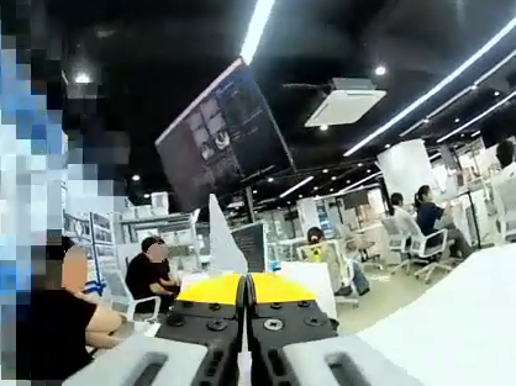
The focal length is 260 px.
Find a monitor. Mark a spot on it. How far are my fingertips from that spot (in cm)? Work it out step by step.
Where the fingertips would meet: at (266, 263), depth ≈ 12.8 cm
Monitor: at (225, 141), depth ≈ 82.4 cm
Forward = object depth − fingertip depth = 82.4 − 12.8 = 69.6 cm
Right of the fingertips ≈ -7.3 cm
Down from the fingertips ≈ -10.8 cm
Total distance = √(forward² + right² + down²) = √(69.6² + (-7.3)² + (-10.8)²) = 70.8 cm
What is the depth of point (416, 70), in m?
3.142
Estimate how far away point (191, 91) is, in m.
2.960
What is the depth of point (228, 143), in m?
0.817
